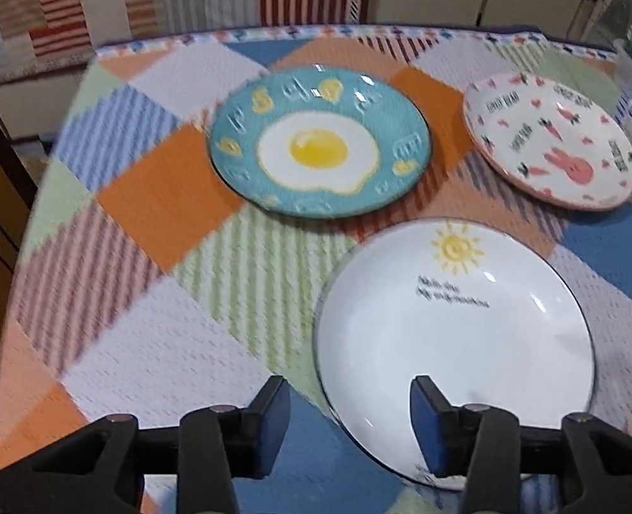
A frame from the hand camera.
the point at x=190, y=9 camera distance (inches):
46.4
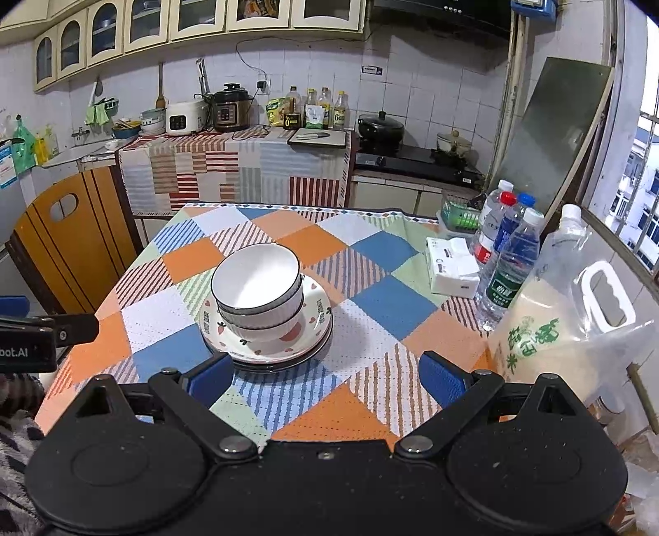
the point at x=92, y=132 camera distance (inches):
62.7
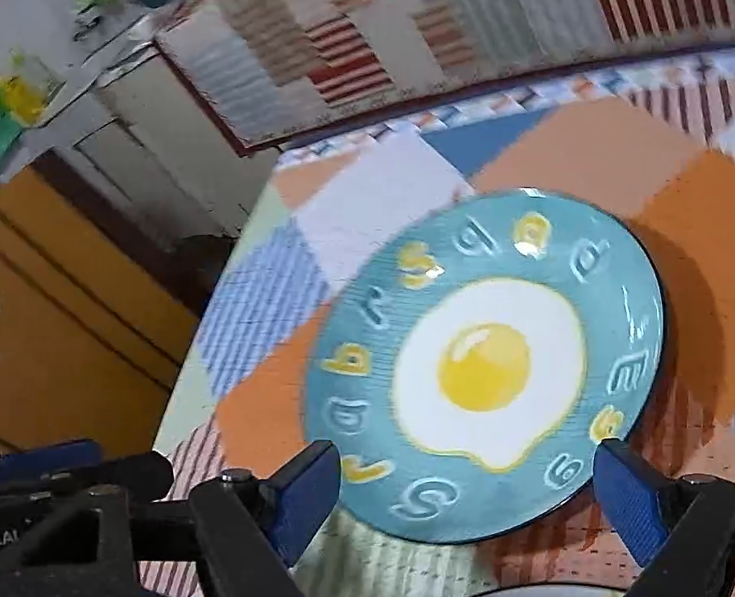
the point at x=353, y=13 camera distance (inches):
47.3
